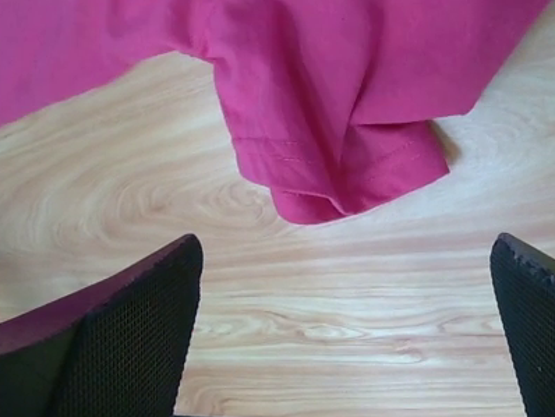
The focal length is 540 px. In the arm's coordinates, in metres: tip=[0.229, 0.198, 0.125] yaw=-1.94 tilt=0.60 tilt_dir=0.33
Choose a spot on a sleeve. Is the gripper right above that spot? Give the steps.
Sleeve: at (331, 170)
Where the gripper would land: (450, 133)
Gap right in the picture ≈ -0.048 m
Gap up in the picture ≈ -0.017 m
Picture right, in the arm's axes = (cos(yaw), sin(yaw)) = (cos(-1.94), sin(-1.94)) = (-0.361, -0.933)
Picture up, in the arm's axes = (-sin(yaw), cos(yaw)) = (0.933, -0.361)
Move = gap right * picture right + gap up * picture up = -0.048 * (-0.361, -0.933) + (-0.017) * (0.933, -0.361) = (0.001, 0.051) m
New position = tip + move = (0.229, 0.198) + (0.001, 0.051) = (0.230, 0.249) m
Distance to move = sqrt(0.001^2 + 0.051^2) = 0.051 m
Lined up (within 0.02 m)? 0.051 >= 0.02, so no
